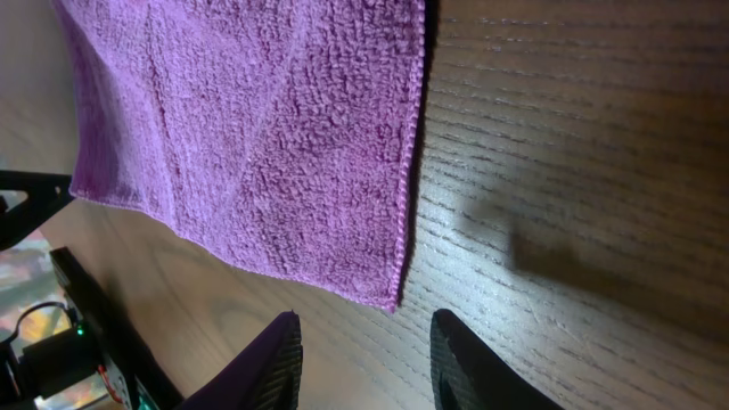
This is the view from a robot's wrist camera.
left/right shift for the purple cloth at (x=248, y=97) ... 1.9 inches left
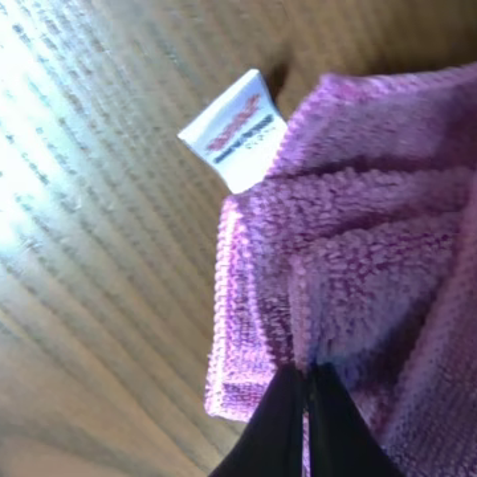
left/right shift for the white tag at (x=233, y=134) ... 0.6 inches left
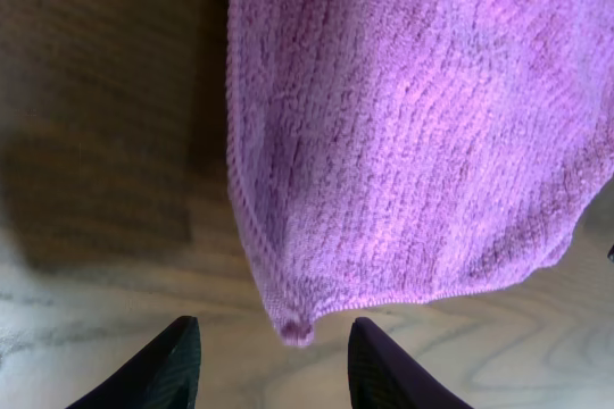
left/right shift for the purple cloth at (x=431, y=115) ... 2.3 inches right
